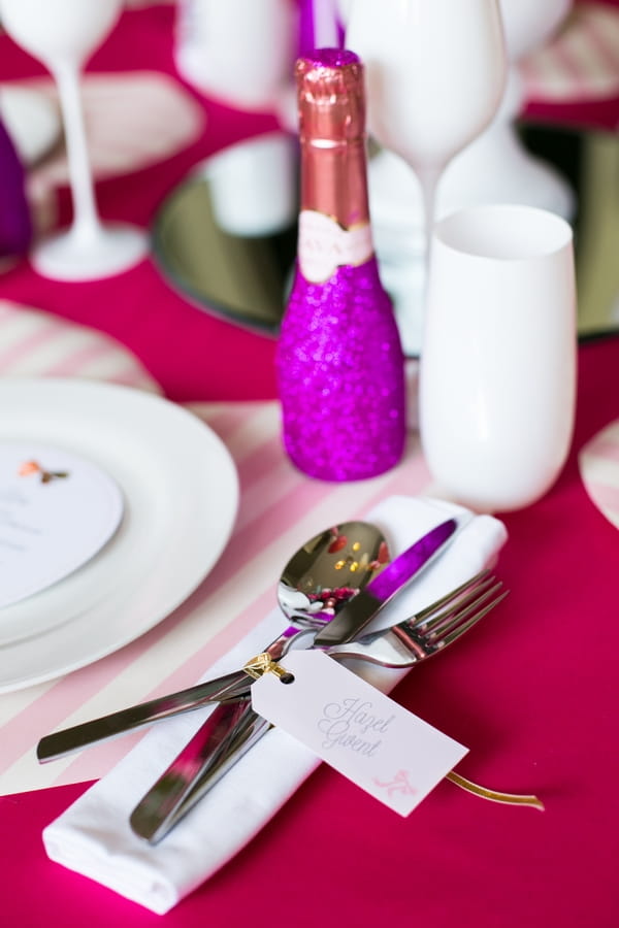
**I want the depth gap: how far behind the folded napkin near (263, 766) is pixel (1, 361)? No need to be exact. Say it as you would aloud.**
thirty centimetres

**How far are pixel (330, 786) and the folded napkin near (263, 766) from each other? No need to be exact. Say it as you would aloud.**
three centimetres

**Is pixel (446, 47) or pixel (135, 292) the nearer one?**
pixel (446, 47)

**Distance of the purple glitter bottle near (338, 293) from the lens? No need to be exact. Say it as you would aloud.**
seventy-six centimetres

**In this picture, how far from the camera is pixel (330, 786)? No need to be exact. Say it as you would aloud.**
sixty-five centimetres

